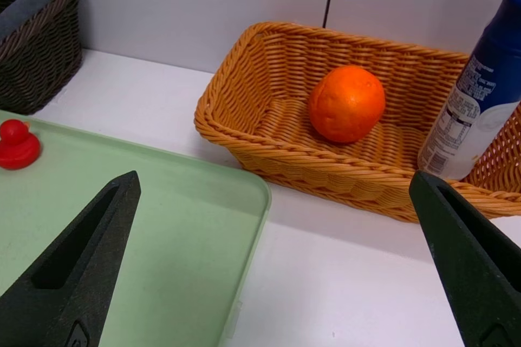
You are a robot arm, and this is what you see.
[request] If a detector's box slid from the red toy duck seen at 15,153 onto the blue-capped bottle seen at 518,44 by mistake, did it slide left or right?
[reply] Right.
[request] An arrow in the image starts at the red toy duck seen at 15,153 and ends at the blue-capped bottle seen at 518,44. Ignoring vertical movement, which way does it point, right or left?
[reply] Right.
